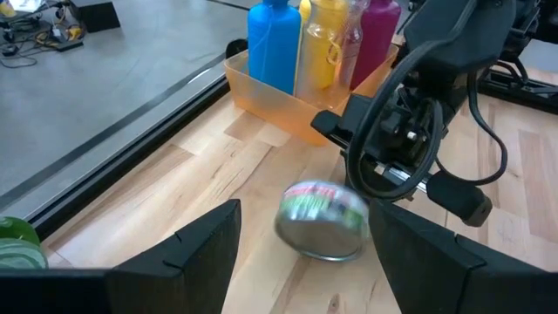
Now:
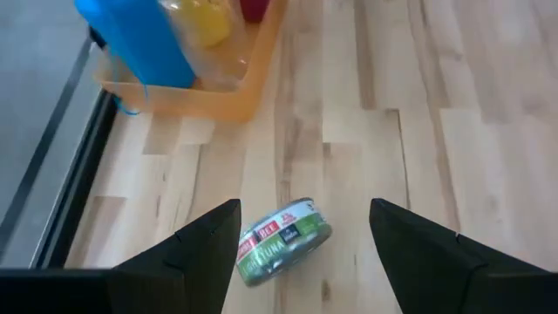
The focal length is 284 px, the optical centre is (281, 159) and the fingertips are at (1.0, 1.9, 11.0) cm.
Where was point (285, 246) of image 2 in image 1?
[326, 211]
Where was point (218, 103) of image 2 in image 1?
[306, 117]
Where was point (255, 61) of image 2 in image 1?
[348, 101]
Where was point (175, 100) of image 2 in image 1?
[270, 106]
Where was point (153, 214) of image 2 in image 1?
[210, 175]
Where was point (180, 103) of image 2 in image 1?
[272, 110]
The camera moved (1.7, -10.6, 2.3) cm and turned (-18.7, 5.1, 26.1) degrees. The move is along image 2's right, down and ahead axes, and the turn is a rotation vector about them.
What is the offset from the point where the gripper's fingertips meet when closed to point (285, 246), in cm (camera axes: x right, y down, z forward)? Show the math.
In image 1: (326, 211)
Lens distortion: small
Without the rotation = (326, 211) rotated by (18.7, -5.1, -26.1) degrees = (298, 101)
Disparity in y = 101 − 246 = -145 px
Pixels from centre = 101 − 159 = -58 px
Depth = (focal length × move down − pixels from centre × move ahead) ÷ disparity = (284 × (-10.6) − (-58) × 2.3) ÷ (-145) = (-3010.4 − (-133.4)) ÷ (-145) = -2877 ÷ (-145) = 19.8 cm
Right of the camera = (x − centre x) × depth ÷ focal length = (285 − 281) × 19.8 ÷ 284 = 0.3 cm
Down from the camera = (y − centre y) × depth ÷ focal length = (246 − 159) × 19.8 ÷ 284 = 6.1 cm
Offset = (right, down, depth) − fingertips = (0.3, 6.1, 19.8) − (1.0, 1.9, 11.0) = (-0.7, 4.2, 8.8) cm
Between the fingers? no
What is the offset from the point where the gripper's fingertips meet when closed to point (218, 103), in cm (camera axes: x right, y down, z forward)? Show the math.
In image 1: (306, 117)
Lens distortion: small
Without the rotation = (306, 117) rotated by (18.7, -5.1, -26.1) degrees = (237, 15)
Disparity in y = 15 − 103 = -88 px
Pixels from centre = 15 − 159 = -144 px
Depth = (focal length × move down − pixels from centre × move ahead) ÷ disparity = (284 × (-10.6) − (-144) × 2.3) ÷ (-88) = (-3010.4 − (-331.2)) ÷ (-88) = -2679.2 ÷ (-88) = 30.4 cm
Right of the camera = (x − centre x) × depth ÷ focal length = (218 − 281) × 30.4 ÷ 284 = -6.7 cm
Down from the camera = (y − centre y) × depth ÷ focal length = (103 − 159) × 30.4 ÷ 284 = -6.0 cm
Offset = (right, down, depth) − fingertips = (-6.7, -6.0, 30.4) − (1.0, 1.9, 11.0) = (-7.7, -7.9, 19.4) cm
Between the fingers? no
